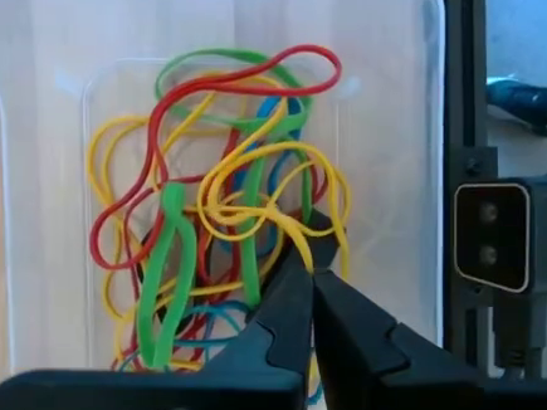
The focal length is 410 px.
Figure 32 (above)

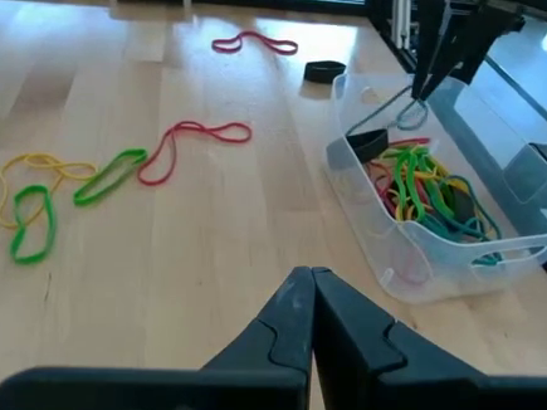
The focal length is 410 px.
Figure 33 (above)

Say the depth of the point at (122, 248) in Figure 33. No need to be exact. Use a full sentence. In camera coordinates, the point at (122, 248) in Figure 33 has a depth of 295 millimeters.
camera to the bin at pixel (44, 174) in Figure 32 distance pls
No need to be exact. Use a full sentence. Measured from the camera, the bin at pixel (44, 174) in Figure 32 is 183 millimeters away.
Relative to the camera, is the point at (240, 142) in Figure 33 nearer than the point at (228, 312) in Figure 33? No
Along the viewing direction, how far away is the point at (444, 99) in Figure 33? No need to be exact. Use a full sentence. The z-distance from the camera to the point at (444, 99) in Figure 33 is 493 millimeters.
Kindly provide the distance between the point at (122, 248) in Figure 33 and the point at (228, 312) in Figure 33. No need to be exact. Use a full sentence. The distance from the point at (122, 248) in Figure 33 to the point at (228, 312) in Figure 33 is 93 millimeters.
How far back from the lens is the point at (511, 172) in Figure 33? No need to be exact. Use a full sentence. Measured from the camera, the point at (511, 172) in Figure 33 is 399 millimeters away.
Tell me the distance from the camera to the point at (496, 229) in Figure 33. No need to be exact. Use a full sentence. The estimated depth of the point at (496, 229) in Figure 33 from the camera is 350 millimeters.
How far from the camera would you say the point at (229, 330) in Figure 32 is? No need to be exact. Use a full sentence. The distance between the lens and the point at (229, 330) in Figure 32 is 182 millimeters.
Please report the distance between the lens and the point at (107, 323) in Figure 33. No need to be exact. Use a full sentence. Along the camera's viewing axis, the point at (107, 323) in Figure 33 is 254 millimeters out.
